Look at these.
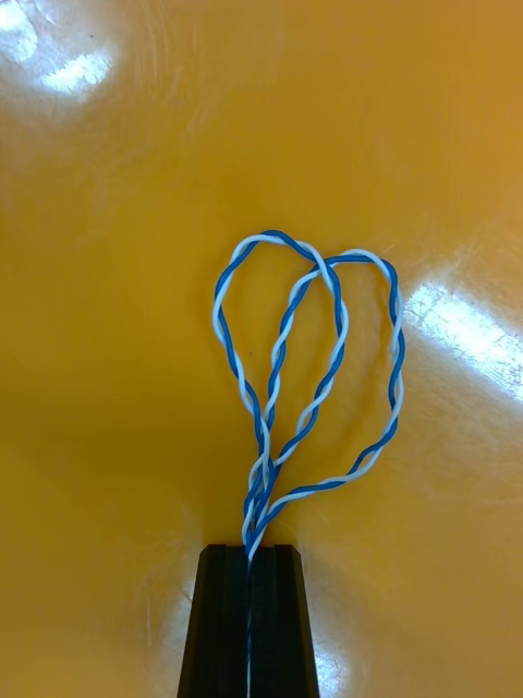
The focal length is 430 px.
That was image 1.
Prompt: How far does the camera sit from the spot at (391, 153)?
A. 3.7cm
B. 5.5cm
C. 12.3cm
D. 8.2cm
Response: D

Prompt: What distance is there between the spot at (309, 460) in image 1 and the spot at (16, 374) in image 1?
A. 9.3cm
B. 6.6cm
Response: B

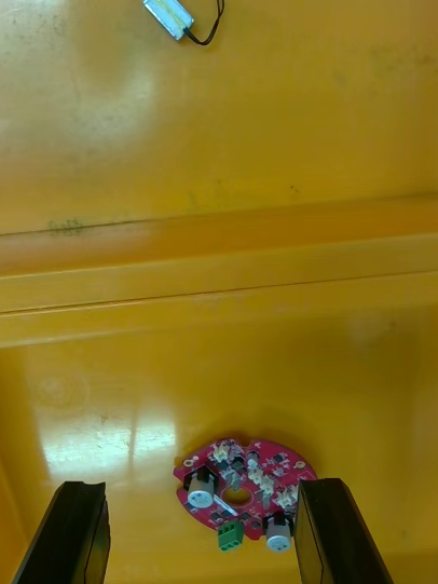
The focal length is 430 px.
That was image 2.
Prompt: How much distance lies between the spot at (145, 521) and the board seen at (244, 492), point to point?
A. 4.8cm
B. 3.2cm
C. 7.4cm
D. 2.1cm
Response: C

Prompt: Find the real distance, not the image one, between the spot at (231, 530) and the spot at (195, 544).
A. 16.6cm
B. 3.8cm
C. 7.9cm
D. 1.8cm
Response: B

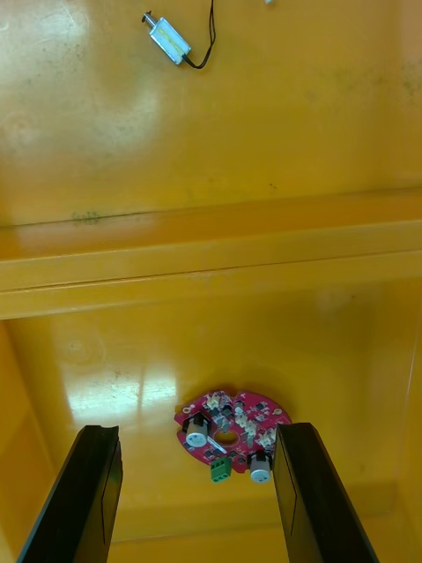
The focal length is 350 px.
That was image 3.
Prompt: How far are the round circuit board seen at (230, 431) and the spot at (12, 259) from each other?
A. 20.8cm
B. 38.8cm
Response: A

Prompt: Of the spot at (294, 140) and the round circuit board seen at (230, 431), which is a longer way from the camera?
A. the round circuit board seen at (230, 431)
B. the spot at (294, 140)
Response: A

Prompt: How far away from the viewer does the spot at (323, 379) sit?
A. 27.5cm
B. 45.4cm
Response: A

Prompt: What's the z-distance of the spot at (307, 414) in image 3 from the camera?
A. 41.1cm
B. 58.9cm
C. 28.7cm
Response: C

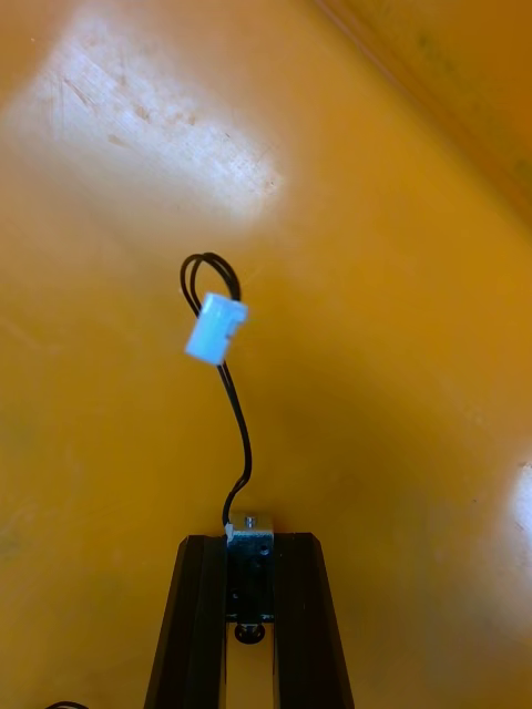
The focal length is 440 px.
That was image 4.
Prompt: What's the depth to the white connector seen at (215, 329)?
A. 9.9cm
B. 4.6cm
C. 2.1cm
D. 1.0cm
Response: A

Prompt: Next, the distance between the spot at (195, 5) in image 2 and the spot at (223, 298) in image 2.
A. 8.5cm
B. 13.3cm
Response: B

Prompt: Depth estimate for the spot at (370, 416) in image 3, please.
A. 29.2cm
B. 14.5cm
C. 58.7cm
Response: A

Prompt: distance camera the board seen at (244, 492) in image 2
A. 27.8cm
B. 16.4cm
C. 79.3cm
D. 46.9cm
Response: A

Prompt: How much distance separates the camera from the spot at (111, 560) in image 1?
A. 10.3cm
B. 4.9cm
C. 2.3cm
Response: A

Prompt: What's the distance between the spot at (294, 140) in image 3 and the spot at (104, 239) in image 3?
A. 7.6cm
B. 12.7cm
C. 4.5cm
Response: B

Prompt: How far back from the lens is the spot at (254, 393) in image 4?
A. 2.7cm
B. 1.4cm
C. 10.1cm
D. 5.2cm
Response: C

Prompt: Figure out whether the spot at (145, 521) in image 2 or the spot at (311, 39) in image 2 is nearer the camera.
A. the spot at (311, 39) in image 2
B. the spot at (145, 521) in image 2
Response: A

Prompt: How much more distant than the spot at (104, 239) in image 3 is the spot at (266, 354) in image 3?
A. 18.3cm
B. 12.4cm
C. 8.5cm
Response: C

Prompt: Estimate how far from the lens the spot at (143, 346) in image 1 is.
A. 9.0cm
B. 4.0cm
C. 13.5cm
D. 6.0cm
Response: A

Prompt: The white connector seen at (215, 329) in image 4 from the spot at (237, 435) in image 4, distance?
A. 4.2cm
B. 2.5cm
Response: B

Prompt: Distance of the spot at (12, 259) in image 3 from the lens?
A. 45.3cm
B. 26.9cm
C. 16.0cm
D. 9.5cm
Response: C

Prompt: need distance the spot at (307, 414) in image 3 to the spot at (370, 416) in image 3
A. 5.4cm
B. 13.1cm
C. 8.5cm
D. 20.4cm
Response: A

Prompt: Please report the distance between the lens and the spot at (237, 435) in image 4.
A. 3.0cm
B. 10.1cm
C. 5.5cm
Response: B

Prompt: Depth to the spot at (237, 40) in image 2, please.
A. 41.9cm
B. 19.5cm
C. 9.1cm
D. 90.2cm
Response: B

